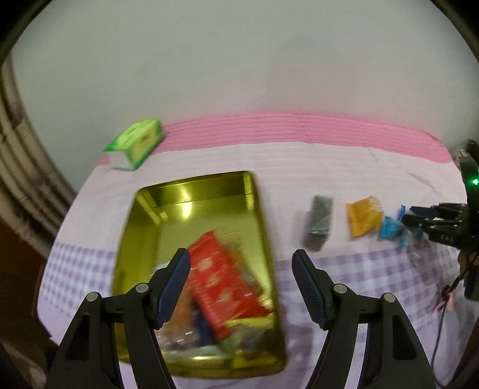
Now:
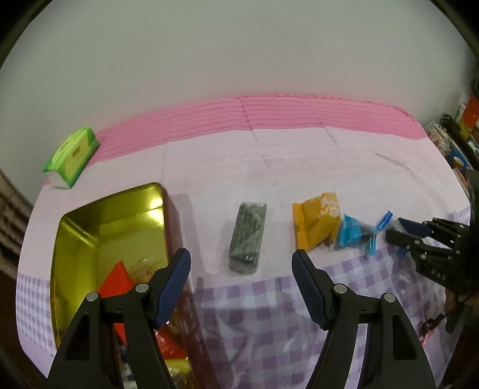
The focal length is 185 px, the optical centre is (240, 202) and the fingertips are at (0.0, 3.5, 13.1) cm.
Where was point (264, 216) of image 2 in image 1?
[331, 205]
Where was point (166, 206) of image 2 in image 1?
[256, 192]
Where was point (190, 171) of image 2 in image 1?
[263, 169]
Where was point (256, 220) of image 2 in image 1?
[326, 207]
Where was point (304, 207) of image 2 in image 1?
[355, 205]
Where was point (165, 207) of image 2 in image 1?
[256, 192]
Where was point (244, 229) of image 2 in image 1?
[318, 213]
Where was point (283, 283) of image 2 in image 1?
[341, 260]
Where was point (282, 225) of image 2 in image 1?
[339, 217]
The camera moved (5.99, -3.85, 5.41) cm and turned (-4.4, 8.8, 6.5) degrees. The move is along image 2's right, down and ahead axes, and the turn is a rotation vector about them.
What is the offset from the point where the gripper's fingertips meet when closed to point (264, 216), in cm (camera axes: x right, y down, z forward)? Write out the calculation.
In image 1: (331, 205)
Lens distortion: too large to triangulate
Depth by eye ≈ 18.1 cm
Right of the camera = (x - centre x) · depth / focal length = (264 - 240) · 18.1 / 185 = 2.3 cm
Down from the camera = (y - centre y) · depth / focal length = (216 - 202) · 18.1 / 185 = 1.4 cm
From the fingertips = (right, down, depth) - fingertips = (2.3, 1.4, 18.1) - (0.0, 3.5, 13.1) = (2.3, -2.1, 5.0) cm
Between the fingers? no
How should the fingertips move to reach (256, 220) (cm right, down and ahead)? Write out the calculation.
In image 1: (326, 207)
Lens distortion: too large to triangulate
Depth by eye ≈ 17.9 cm
Right of the camera = (x - centre x) · depth / focal length = (256 - 240) · 17.9 / 185 = 1.5 cm
Down from the camera = (y - centre y) · depth / focal length = (220 - 202) · 17.9 / 185 = 1.7 cm
From the fingertips = (right, down, depth) - fingertips = (1.5, 1.7, 17.9) - (0.0, 3.5, 13.1) = (1.5, -1.8, 4.8) cm
Between the fingers? no
